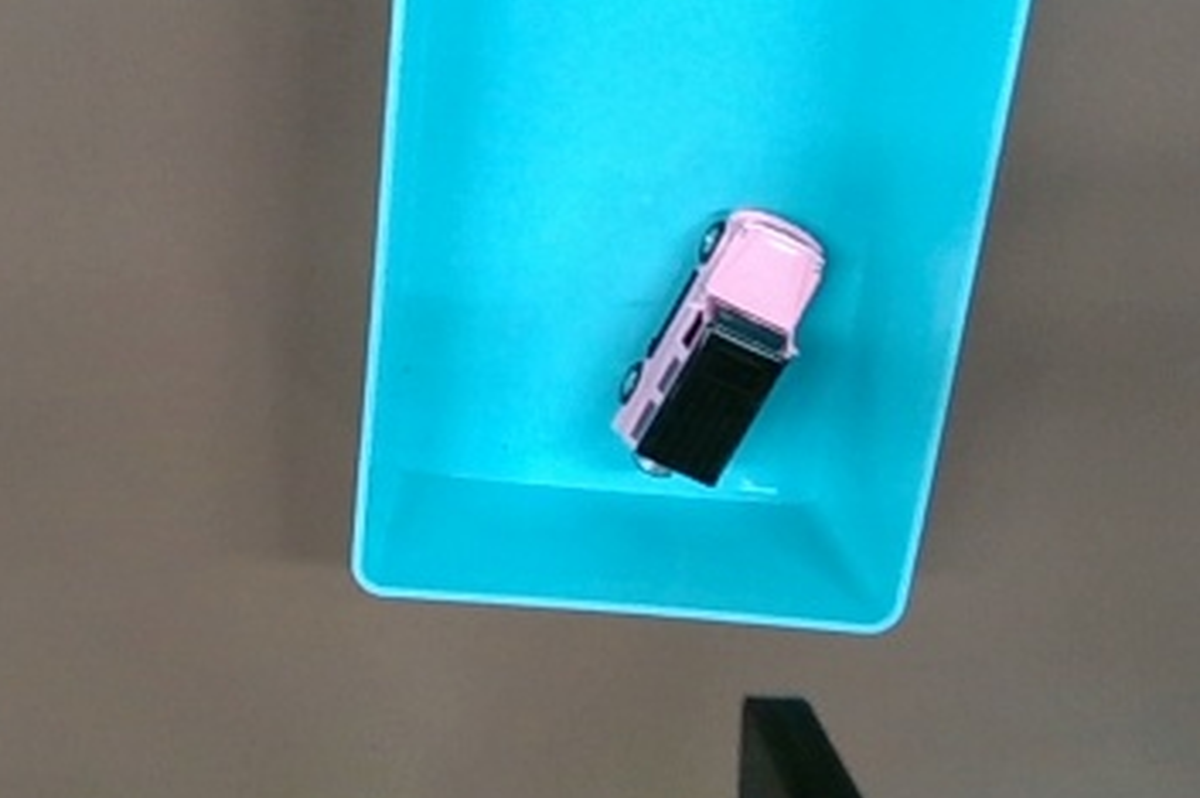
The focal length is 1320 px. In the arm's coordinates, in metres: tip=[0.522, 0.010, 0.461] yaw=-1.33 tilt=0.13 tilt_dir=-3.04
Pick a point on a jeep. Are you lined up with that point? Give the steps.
Jeep: pixel (727, 342)
Going straight down, the gripper lands at: (438, 130)
Gap right in the picture: about 0.127 m
Gap up in the picture: about -0.089 m
Picture right, in the arm's axes = (cos(yaw), sin(yaw)) = (cos(-1.33), sin(-1.33)) = (0.238, -0.971)
Picture up, in the arm's axes = (-sin(yaw), cos(yaw)) = (0.971, 0.238)
Move = gap right * picture right + gap up * picture up = 0.127 * (0.238, -0.971) + (-0.089) * (0.971, 0.238) = (-0.056, -0.144) m
Target = tip + move = (0.522, 0.010) + (-0.056, -0.144) = (0.466, -0.134) m
Distance to move = sqrt((-0.056)^2 + (-0.144)^2) = 0.155 m
Lined up (within 0.02 m)? 0.155 >= 0.02, so no
